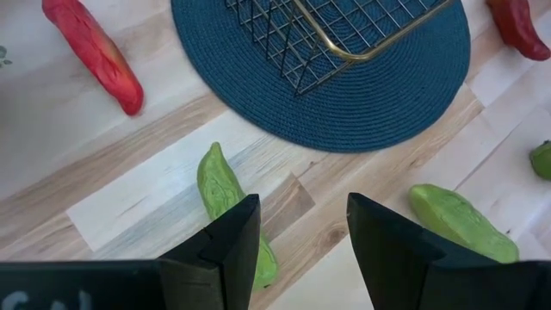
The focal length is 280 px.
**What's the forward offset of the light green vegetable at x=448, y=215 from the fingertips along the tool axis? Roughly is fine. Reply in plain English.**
The axial distance from the jaws to the light green vegetable at x=448, y=215 is 0.14 meters.

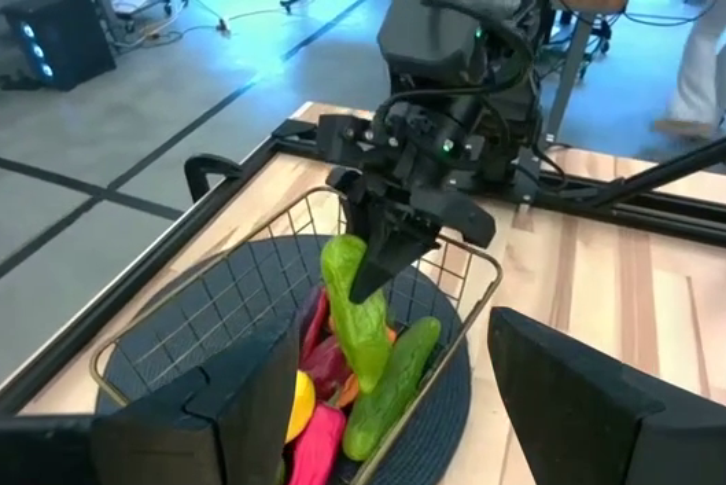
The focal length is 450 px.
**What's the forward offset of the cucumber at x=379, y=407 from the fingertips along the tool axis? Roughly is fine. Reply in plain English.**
The axial distance from the jaws to the cucumber at x=379, y=407 is 0.23 meters.

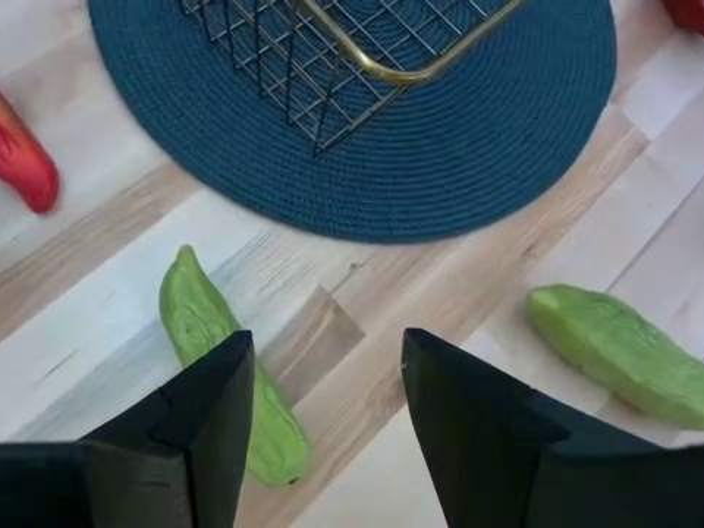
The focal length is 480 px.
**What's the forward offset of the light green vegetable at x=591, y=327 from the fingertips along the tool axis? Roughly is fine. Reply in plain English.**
The axial distance from the jaws to the light green vegetable at x=591, y=327 is 0.14 meters.

